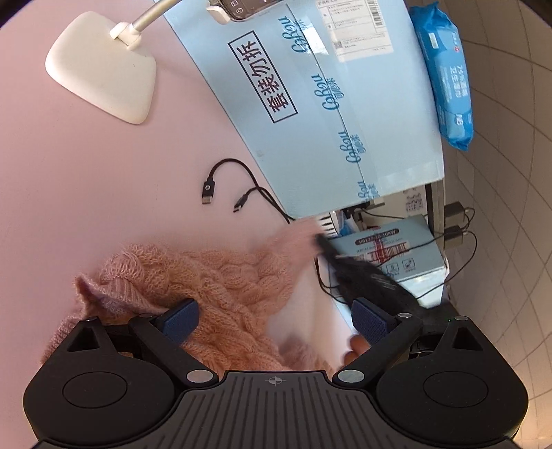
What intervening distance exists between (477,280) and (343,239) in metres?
4.455

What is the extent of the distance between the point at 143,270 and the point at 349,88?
1.001 feet

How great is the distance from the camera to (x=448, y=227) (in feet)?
1.730

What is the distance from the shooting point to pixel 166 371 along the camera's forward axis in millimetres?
65

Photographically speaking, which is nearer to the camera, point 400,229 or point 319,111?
point 319,111

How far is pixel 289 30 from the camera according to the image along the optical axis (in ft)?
0.755

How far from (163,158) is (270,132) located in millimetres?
189

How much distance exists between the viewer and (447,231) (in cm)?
55.8

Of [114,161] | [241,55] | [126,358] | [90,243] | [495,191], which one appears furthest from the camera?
[495,191]

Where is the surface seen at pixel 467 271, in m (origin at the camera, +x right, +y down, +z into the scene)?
(3.632, 0.610, 3.892)

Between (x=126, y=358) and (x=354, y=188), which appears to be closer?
(x=126, y=358)

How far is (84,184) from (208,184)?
4.85 inches

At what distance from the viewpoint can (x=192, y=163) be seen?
0.711ft

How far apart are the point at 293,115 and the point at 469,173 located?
398.1 centimetres

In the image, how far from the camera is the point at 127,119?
0.473ft

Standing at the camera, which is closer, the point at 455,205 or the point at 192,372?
the point at 192,372

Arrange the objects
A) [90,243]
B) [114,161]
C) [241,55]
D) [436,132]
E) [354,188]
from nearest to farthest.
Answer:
[90,243] → [114,161] → [241,55] → [436,132] → [354,188]

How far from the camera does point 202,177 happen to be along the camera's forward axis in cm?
22.5

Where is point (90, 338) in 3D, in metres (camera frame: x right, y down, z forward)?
(-0.072, 0.038, 0.075)

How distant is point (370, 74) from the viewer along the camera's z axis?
0.845 feet

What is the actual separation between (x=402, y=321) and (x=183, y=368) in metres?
0.083

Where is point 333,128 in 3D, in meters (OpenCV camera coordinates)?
(0.076, -0.148, 0.318)

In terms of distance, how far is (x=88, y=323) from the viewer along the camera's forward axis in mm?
77
